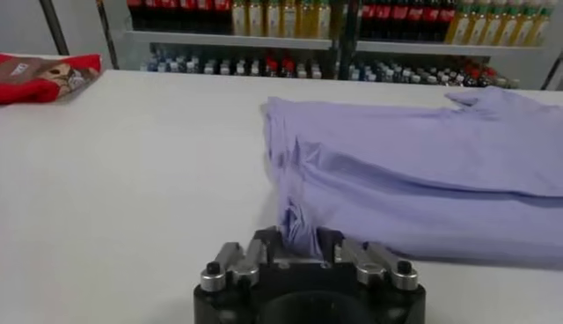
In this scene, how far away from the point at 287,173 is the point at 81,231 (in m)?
0.20

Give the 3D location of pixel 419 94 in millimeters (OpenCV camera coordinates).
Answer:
(269, -140, 565)

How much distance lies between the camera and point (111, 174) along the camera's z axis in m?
0.31

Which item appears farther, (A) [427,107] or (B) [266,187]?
(A) [427,107]

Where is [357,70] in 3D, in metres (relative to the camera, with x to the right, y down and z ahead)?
(0.376, -0.472, 1.430)

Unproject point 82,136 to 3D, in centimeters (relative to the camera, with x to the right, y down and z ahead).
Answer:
(-25.5, -3.8, 36.8)

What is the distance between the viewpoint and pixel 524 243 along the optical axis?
261mm

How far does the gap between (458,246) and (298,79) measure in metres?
0.43

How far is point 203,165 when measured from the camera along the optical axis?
33.5 cm

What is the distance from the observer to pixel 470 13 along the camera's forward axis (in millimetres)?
1264

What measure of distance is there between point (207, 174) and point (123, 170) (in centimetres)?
9.3

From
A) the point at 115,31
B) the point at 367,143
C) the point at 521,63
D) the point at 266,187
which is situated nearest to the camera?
the point at 266,187

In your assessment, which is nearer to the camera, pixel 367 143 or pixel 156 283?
pixel 156 283

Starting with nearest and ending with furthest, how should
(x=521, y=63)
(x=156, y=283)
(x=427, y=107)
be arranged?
(x=156, y=283) → (x=427, y=107) → (x=521, y=63)

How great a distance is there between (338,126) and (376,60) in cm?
128.8

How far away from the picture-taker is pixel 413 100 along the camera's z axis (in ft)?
1.77

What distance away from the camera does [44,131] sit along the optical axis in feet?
1.21

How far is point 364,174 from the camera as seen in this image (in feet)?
1.06

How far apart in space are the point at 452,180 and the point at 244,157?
23.4 cm

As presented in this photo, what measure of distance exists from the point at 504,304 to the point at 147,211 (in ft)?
1.00

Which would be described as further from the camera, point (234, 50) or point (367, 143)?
point (234, 50)

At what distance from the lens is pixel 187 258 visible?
0.23 meters

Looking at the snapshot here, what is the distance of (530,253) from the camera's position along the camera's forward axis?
25.5 cm
